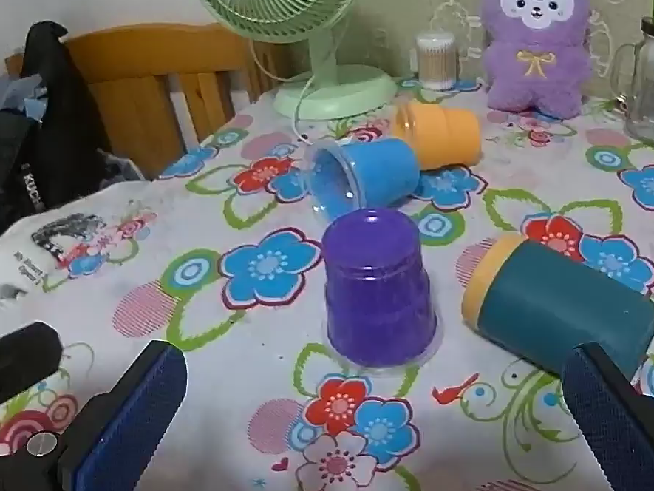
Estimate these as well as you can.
Would the purple cup at pixel (x=383, y=322) be too wide to fit between fingers spread 25 millimeters apart?
a: Yes
b: No

a

Which horizontal direction in the frame leads the purple plush toy at pixel (x=534, y=12) to the blue cup at pixel (x=378, y=172)?
a: left
b: right

a

In comparison to the blue cup at pixel (x=378, y=172), how is the purple cup at pixel (x=383, y=322) placed relative to the camera: farther or closer?
a: farther
b: closer

b

Is the purple cup at pixel (x=383, y=322) closer to the camera than the orange cup at pixel (x=444, y=135)? Pick closer if so, farther if not.
a: closer
b: farther

a

